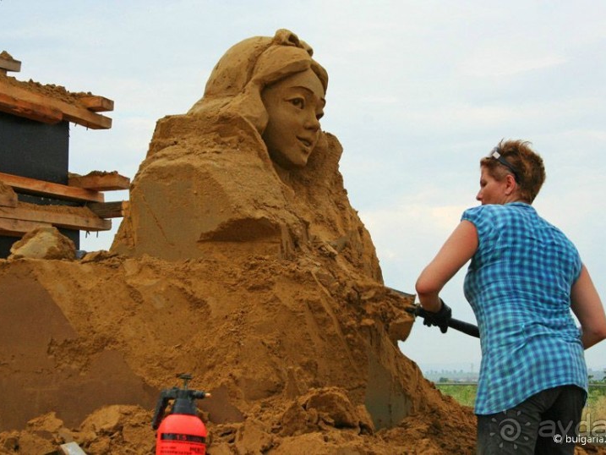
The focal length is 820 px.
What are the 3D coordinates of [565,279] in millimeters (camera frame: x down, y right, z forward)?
(190, 962, 3008)

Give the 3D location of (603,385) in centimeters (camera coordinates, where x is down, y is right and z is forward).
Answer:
(185, 353, 965)

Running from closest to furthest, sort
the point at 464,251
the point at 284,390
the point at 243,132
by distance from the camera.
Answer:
the point at 464,251 < the point at 284,390 < the point at 243,132

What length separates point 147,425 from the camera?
12.6 feet

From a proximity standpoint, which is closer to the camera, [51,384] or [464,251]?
[464,251]

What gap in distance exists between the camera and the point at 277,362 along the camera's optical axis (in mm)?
4095

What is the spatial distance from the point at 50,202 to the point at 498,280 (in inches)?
294

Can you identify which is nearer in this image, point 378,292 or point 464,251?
point 464,251

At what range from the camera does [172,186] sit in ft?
15.0

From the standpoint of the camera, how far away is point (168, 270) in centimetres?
443

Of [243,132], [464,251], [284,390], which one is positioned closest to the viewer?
[464,251]

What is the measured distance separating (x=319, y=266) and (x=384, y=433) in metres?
0.95

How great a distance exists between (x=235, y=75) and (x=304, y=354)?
192cm

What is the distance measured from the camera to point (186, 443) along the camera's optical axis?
10.5 feet

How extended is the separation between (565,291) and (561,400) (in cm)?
39

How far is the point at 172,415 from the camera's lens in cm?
325

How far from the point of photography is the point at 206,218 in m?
4.44

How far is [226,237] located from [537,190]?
6.02 ft

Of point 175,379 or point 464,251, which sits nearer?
point 464,251

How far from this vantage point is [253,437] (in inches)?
143

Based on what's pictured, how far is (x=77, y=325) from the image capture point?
4.18 m

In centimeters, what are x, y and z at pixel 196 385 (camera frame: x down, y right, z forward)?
(76, -51, 399)

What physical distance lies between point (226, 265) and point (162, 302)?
15.0 inches
